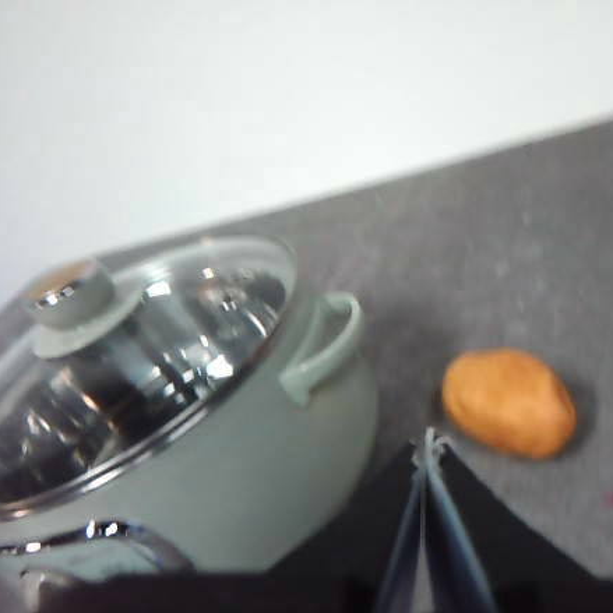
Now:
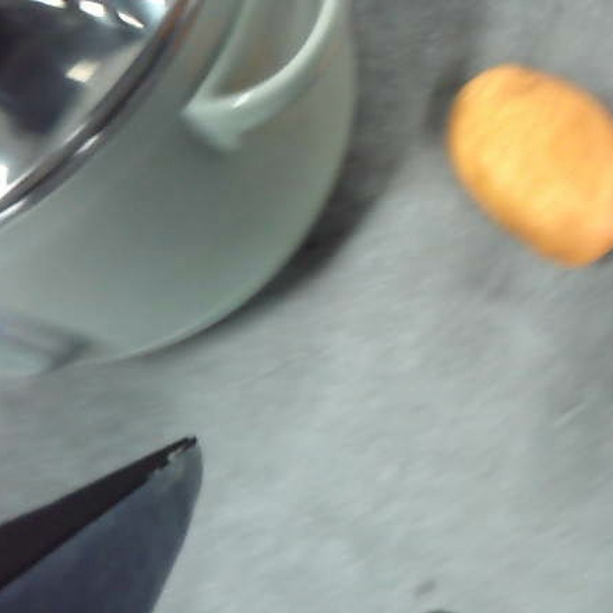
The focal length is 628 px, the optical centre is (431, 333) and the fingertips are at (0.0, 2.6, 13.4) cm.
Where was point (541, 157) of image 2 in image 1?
[498, 383]
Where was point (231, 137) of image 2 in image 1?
[303, 393]
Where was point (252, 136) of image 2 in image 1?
[316, 396]
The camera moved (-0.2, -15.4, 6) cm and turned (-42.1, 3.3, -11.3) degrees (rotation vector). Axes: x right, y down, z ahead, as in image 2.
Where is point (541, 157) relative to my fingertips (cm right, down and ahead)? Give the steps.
Same point in image 1: (498, 383)
Lens distortion: small
With the camera's turn undone = (498, 383) rotated by (42.1, -3.3, 11.3) degrees = (513, -131)
Disparity in y = -131 - 157 = -288 px
Pixels from centre = -131 - 333 = -464 px
Depth = (focal length * move down - pixels from centre * move ahead) / disparity = (628 * (-15.4) - (-464) * 6) / (-288) = (-9671.2 - (-2784)) / (-288) = -6887.2 / (-288) = 23.9 cm
Right of the camera = (x - centre x) * depth / focal length = (541 - 431) * 23.9 / 628 = 4.2 cm
Down from the camera = (y - centre y) * depth / focal length = (157 - 333) * 23.9 / 628 = -6.7 cm
From the fingertips = (right, down, depth) - fingertips = (4.2, -6.7, 23.9) - (0.0, 2.6, 13.4) = (4.2, -9.3, 10.5) cm
Would closing now pinch that exact spot? no
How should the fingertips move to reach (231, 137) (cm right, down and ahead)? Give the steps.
Same point in image 1: (303, 393)
Lens distortion: small
With the camera's turn undone = (303, 393) rotated by (42.1, -3.3, 11.3) degrees = (268, -178)
Disparity in y = -178 - 137 = -315 px
Pixels from centre = -178 - 333 = -511 px
Depth = (focal length * move down - pixels from centre * move ahead) / disparity = (628 * (-15.4) - (-511) * 6) / (-315) = (-9671.2 - (-3066)) / (-315) = -6605.2 / (-315) = 21.0 cm
Right of the camera = (x - centre x) * depth / focal length = (231 - 431) * 21.0 / 628 = -6.7 cm
Down from the camera = (y - centre y) * depth / focal length = (137 - 333) * 21.0 / 628 = -6.6 cm
From the fingertips = (right, down, depth) - fingertips = (-6.7, -6.6, 21.0) - (0.0, 2.6, 13.4) = (-6.7, -9.2, 7.6) cm
Would closing now pinch that exact spot? no
